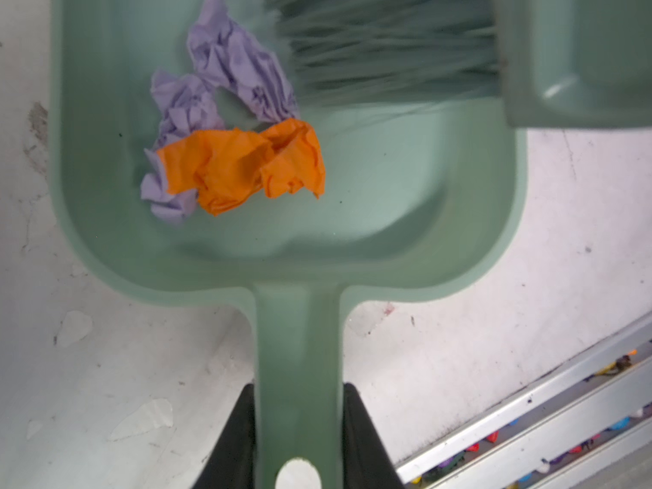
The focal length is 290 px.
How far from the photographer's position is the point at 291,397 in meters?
0.077

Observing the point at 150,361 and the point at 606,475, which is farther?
the point at 606,475

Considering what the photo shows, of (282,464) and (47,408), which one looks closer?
(282,464)

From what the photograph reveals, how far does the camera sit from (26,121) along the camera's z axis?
0.094m

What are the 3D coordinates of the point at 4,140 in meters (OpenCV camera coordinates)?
(-0.116, -0.035, 0.094)

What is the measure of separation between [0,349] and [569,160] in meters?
0.241

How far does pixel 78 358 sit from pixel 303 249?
0.101 meters

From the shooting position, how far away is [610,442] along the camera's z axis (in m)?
0.161

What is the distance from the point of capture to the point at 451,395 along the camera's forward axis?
0.139 m

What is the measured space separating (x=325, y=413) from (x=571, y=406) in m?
0.144

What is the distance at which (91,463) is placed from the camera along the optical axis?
4.66 inches

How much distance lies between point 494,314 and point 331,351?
9.1 centimetres

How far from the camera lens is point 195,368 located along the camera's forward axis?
11.8cm

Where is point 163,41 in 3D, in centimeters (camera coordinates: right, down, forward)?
(-5.6, -6.6, 9.4)

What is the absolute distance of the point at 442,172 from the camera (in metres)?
0.115

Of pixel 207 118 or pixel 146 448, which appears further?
pixel 146 448

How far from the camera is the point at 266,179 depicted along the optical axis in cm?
8.5
